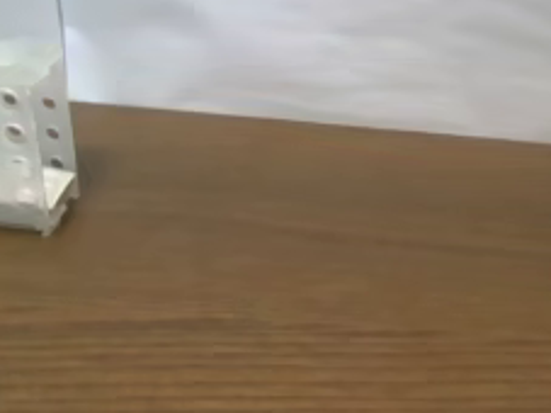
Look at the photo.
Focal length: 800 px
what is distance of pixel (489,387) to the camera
~36.0 centimeters

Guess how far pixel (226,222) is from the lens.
~49.2 centimeters

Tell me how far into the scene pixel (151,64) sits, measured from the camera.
~63.1 centimeters

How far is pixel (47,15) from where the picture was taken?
~62.3 centimeters

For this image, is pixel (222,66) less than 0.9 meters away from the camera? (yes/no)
yes

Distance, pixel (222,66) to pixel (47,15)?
~12.6 centimeters

